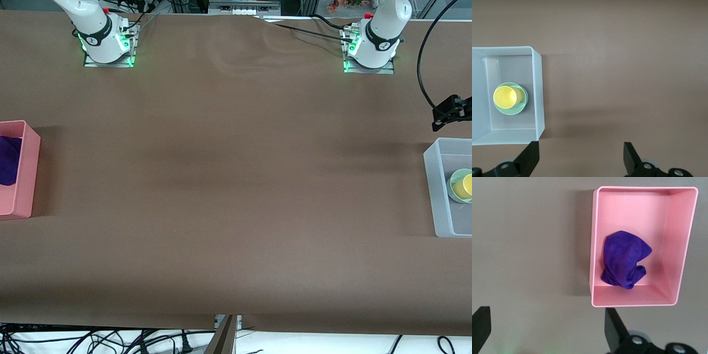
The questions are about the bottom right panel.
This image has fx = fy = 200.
Operator: Question for the scene: gripper goes 200 mm ahead in its facing direction — is the cloth seen at (x=625, y=258) still beyond it?
[a] Yes [b] No
Robot: a
Operator: For the cloth seen at (x=625, y=258), what's the left/right correction for the gripper?
[a] 188 mm to the left [b] 188 mm to the right
Robot: b
